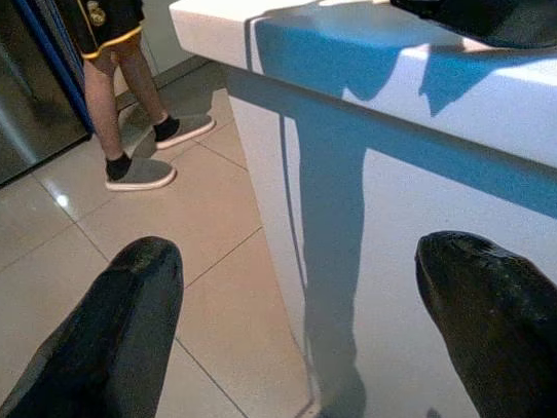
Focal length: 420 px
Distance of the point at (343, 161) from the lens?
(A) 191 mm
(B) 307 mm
B
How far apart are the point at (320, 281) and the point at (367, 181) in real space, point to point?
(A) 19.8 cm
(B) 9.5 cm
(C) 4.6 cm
A
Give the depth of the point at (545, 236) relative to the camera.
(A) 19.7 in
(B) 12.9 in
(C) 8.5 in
C
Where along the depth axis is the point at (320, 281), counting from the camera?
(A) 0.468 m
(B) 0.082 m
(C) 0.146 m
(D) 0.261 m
A
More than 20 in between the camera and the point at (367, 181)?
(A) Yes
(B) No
B
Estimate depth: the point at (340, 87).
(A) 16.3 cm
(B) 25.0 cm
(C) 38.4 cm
B
